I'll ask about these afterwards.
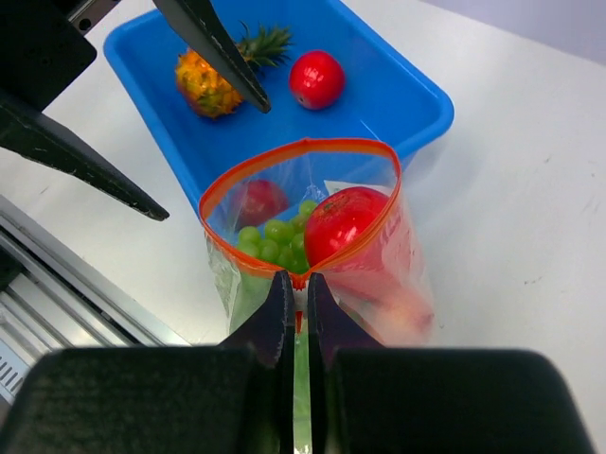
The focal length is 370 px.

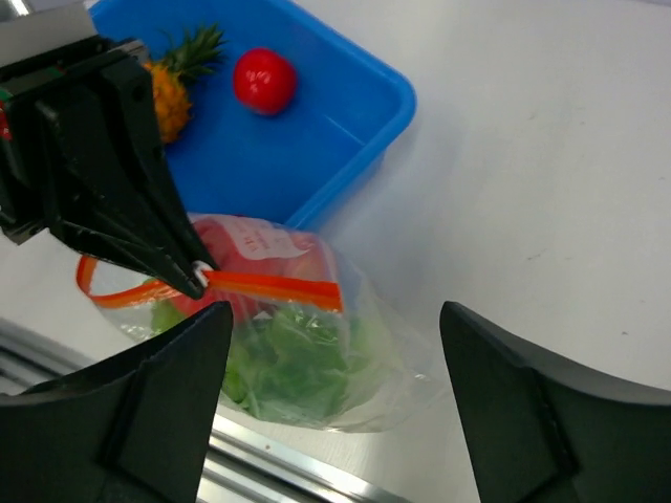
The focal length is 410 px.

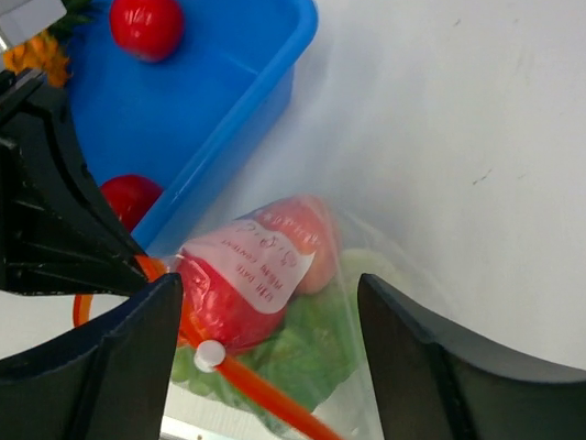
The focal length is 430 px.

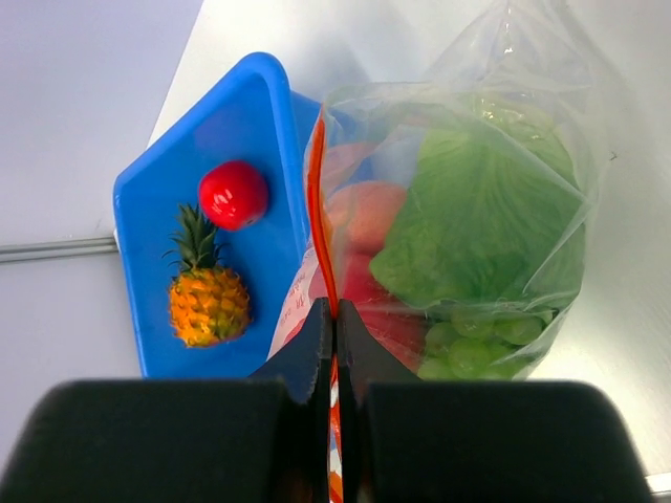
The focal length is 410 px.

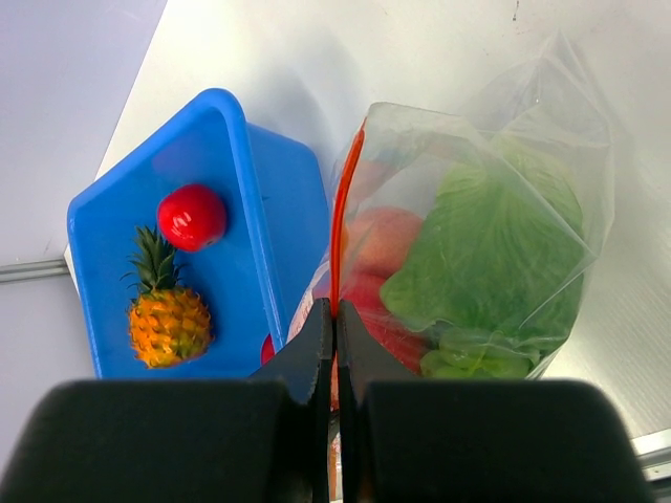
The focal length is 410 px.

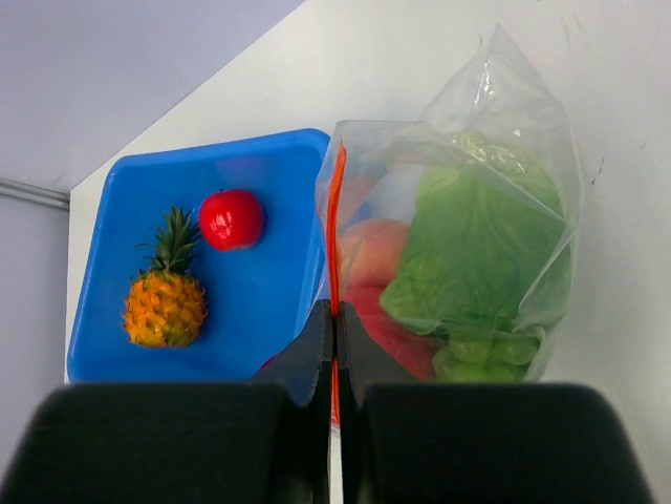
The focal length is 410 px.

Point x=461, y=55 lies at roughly 0.43 m from the camera.
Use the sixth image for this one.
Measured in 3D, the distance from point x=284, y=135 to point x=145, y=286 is 0.28 m.
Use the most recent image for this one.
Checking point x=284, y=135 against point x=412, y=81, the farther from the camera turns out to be point x=412, y=81.
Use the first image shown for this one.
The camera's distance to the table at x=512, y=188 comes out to 0.51 m.
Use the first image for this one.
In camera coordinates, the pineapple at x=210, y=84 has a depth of 0.50 m.
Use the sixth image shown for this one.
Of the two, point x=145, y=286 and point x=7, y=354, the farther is point x=7, y=354.
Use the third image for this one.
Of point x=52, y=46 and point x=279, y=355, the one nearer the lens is point x=279, y=355.
